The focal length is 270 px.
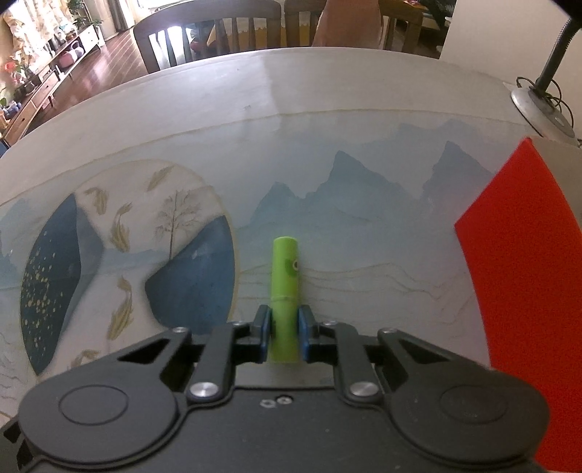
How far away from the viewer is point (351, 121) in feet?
0.83

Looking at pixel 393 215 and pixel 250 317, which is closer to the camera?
pixel 250 317

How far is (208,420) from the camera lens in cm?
4.6

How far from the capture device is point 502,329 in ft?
0.46

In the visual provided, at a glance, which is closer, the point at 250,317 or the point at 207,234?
the point at 250,317

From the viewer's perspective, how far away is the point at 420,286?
178mm

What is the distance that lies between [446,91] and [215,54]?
1669mm

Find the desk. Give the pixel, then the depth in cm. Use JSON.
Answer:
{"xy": [363, 153], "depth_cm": 23.2}

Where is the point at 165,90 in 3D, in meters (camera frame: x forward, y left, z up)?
(0.293, 0.162, 0.211)

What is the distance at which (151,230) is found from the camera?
0.663ft

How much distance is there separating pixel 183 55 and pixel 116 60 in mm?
2718

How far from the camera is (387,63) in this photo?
1.041 ft

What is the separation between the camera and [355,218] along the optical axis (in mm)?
203

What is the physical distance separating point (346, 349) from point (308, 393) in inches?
1.01

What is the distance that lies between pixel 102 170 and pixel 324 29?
756mm

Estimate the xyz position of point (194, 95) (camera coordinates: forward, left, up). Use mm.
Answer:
(281, 112, 186)

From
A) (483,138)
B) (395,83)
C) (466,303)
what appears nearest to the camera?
(466,303)

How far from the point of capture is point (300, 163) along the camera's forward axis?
0.23 m
